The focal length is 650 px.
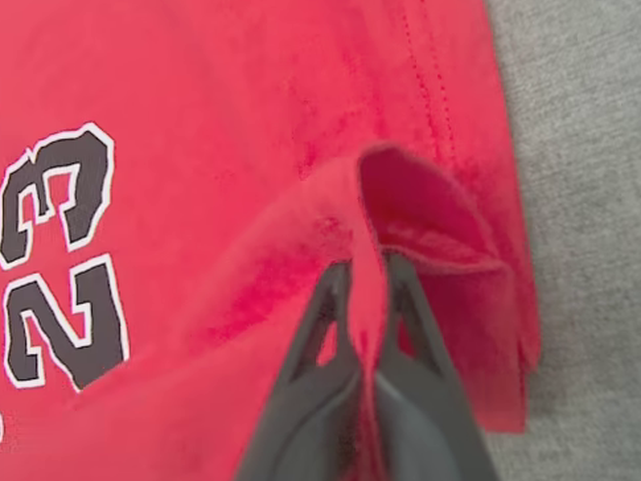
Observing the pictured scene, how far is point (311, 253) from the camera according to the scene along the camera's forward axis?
12.9 centimetres

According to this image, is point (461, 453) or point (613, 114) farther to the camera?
point (613, 114)

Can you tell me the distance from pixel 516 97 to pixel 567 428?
0.211 ft

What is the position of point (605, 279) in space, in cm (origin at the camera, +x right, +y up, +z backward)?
(5.1, -0.7, -11.5)

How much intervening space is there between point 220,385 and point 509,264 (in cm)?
6.7

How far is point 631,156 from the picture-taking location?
11.3 cm

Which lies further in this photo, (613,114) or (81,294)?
(81,294)

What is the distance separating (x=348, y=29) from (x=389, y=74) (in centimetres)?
1.7

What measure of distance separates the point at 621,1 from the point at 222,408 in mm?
115

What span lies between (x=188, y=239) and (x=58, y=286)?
65mm

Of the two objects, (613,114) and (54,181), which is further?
(54,181)

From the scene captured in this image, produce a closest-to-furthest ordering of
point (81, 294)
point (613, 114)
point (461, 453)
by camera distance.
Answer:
point (461, 453)
point (613, 114)
point (81, 294)

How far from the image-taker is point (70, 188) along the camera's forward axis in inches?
8.76

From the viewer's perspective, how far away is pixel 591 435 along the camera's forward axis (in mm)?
116

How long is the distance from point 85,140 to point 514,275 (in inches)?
6.08

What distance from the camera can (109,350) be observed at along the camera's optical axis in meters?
0.20

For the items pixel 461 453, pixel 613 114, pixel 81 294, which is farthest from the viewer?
pixel 81 294

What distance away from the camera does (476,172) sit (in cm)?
12.9

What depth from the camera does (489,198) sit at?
0.418 feet

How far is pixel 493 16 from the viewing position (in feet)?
0.43

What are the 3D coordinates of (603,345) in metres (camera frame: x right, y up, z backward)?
(0.051, -0.019, -0.115)

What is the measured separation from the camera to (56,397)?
0.22 metres

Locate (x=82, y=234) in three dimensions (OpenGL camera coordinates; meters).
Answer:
(-0.076, 0.002, -0.216)
